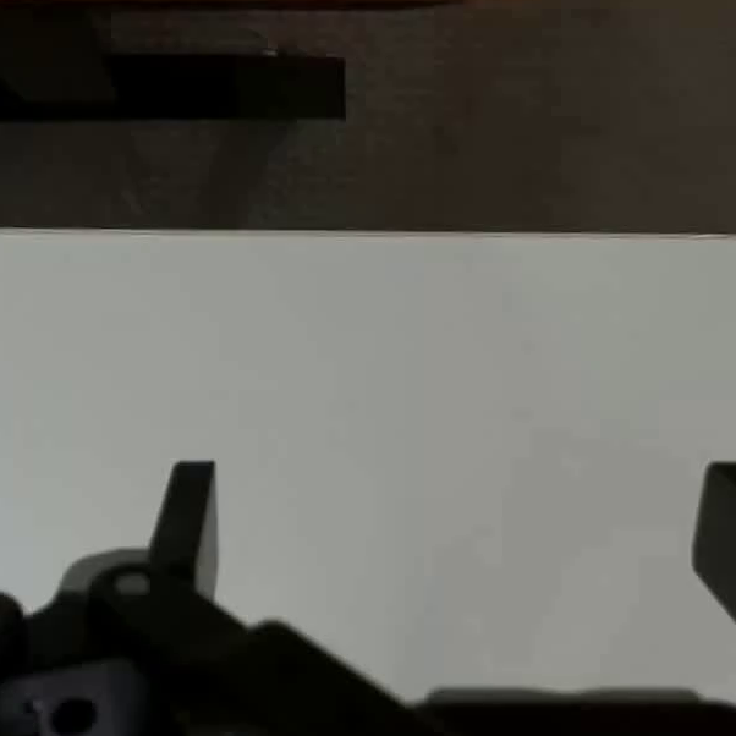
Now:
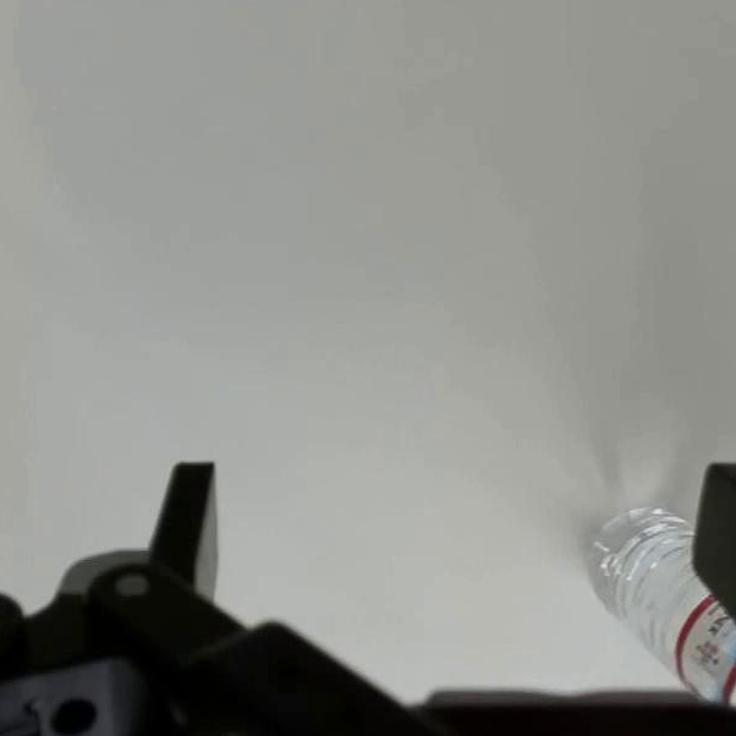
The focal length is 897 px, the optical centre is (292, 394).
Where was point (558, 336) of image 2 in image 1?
hidden
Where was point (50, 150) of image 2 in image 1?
out of view
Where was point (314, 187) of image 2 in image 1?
[104, 482]
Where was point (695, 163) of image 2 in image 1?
[458, 553]
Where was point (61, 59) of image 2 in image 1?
out of view
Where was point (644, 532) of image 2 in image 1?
out of view
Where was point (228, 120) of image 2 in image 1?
[39, 402]
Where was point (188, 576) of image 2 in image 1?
on the gripper
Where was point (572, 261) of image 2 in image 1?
[327, 608]
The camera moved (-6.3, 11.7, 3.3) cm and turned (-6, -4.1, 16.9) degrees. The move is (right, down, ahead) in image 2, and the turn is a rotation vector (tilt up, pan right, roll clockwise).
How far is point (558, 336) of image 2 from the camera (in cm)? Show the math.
In image 1: hidden, so can't triangulate
Depth by eye ≈ 46.0 cm
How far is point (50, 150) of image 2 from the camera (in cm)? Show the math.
In image 1: out of view, so can't triangulate
Depth by eye ≈ 40.9 cm
